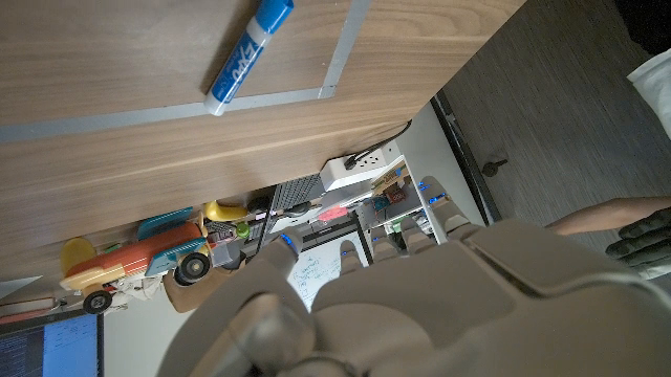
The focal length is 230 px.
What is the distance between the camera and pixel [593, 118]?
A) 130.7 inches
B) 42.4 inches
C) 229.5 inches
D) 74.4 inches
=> B
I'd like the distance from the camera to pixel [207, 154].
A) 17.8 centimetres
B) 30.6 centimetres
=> B
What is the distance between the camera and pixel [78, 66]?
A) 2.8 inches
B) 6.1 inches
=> B
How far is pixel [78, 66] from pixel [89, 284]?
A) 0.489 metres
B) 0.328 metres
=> A
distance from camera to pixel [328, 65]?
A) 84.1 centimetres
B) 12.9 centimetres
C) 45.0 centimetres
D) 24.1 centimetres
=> D
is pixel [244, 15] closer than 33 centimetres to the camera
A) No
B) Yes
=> B
